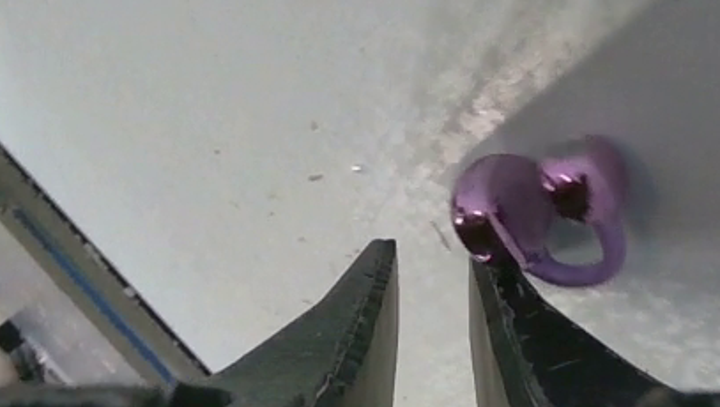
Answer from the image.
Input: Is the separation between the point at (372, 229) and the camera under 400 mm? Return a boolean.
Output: true
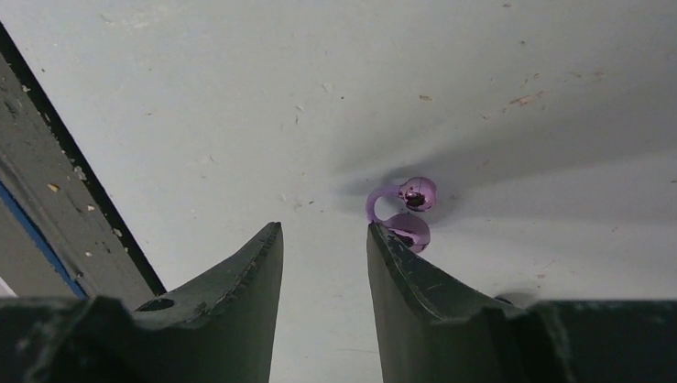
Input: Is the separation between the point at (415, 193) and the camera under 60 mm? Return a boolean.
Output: false
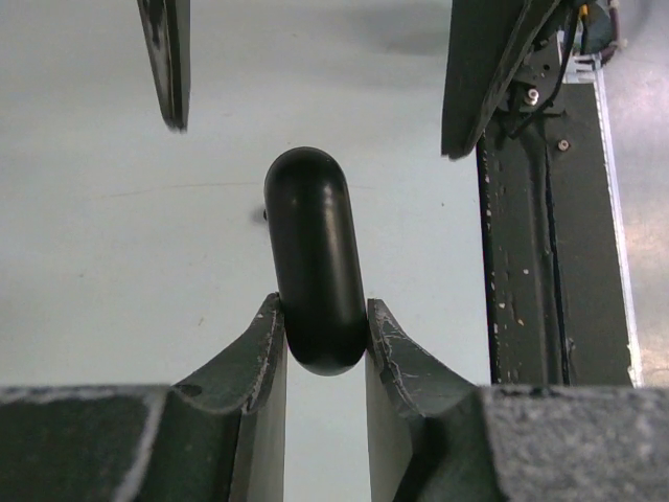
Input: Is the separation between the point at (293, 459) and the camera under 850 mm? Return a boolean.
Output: true
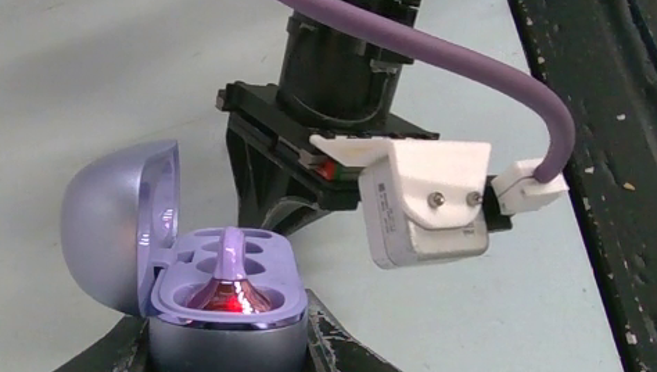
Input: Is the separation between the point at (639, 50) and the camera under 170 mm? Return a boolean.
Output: false
